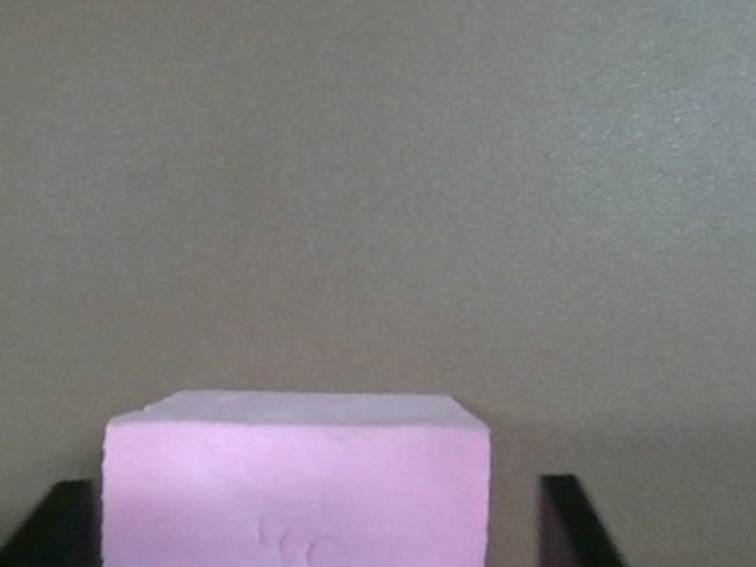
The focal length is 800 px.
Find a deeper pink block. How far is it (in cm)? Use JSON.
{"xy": [298, 537], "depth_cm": 12.8}
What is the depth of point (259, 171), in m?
0.199
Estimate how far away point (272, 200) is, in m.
0.198
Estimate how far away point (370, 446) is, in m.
0.130
